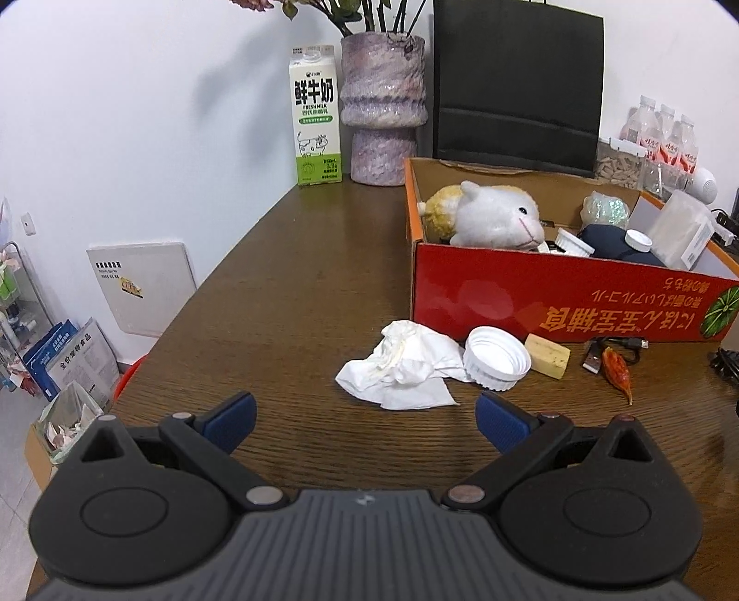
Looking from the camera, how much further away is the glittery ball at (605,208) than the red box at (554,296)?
0.125 metres

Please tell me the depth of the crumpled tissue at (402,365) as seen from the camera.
0.177 metres

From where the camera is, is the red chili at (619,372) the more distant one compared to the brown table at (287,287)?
no

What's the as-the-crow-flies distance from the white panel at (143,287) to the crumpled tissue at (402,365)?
0.945 metres

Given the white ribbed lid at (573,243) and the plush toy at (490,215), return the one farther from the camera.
the white ribbed lid

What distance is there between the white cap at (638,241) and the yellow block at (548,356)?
0.183 metres

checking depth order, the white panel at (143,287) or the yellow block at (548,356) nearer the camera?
the yellow block

